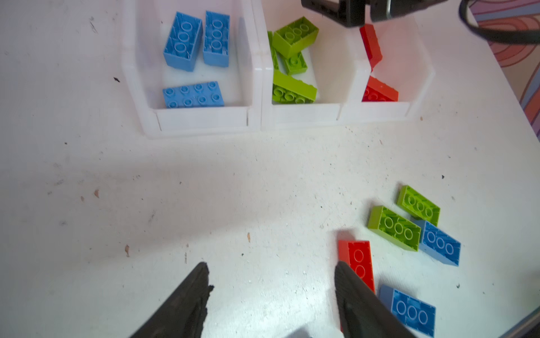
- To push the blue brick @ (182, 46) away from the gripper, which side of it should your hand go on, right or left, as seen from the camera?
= right
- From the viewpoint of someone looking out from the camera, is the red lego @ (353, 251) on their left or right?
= right
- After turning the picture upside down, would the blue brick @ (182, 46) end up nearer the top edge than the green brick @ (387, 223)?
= no
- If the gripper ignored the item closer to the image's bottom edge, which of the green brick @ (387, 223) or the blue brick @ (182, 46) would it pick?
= the blue brick
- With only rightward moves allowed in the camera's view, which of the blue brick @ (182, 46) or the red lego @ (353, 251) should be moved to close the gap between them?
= the blue brick
